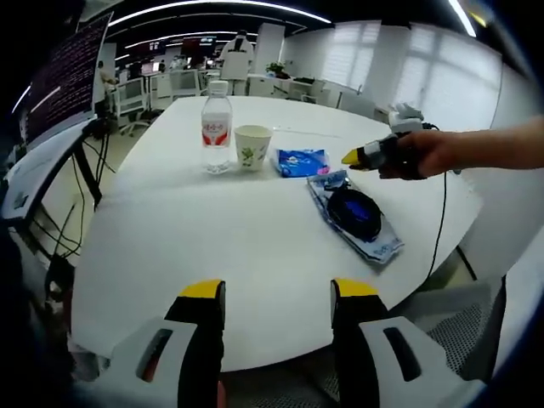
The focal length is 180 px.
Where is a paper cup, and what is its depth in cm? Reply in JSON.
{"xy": [253, 138], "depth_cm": 30.4}
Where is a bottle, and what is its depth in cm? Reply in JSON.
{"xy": [218, 110], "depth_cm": 25.6}
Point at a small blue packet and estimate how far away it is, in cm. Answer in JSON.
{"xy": [308, 161], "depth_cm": 41.0}
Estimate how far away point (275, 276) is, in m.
0.21
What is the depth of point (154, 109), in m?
2.66
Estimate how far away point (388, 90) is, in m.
2.10
